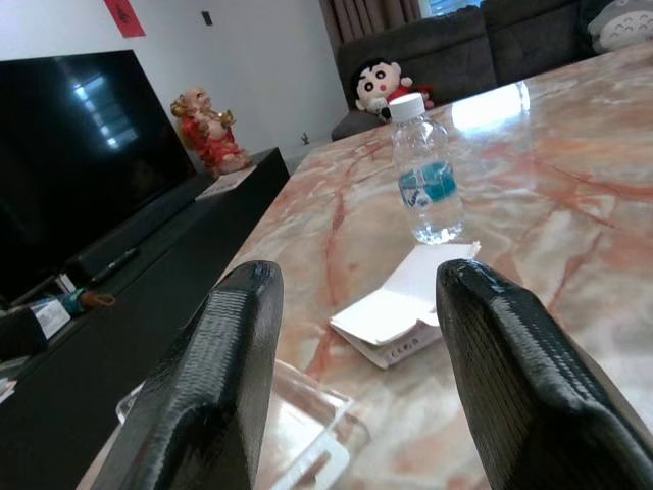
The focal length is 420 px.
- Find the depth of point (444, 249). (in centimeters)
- 33.6 cm from the camera.
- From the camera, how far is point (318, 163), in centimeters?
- It's 86.6 cm away.
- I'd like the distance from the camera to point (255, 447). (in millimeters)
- The camera is 74 mm from point (255, 447).
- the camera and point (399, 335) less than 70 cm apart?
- Yep.
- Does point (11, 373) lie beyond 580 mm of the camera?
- Yep.
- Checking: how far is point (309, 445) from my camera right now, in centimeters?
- 24.4 cm from the camera.
